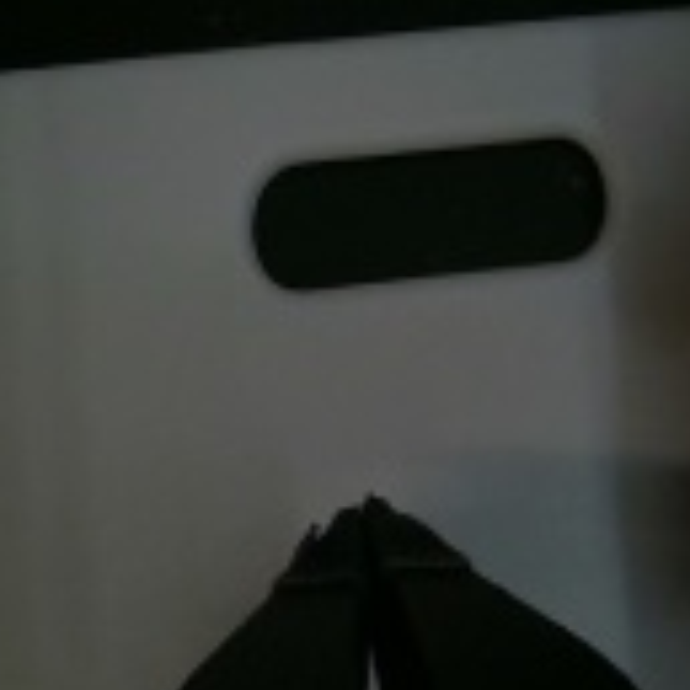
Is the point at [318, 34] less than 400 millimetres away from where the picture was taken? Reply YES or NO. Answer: YES.
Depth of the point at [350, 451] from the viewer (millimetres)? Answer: 189 millimetres.
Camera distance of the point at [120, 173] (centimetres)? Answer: 19.2 centimetres.
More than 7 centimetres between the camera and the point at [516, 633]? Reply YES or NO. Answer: YES.
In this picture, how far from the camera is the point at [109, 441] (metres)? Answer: 0.184 metres.
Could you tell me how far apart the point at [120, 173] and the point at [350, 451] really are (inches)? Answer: 2.8 inches.
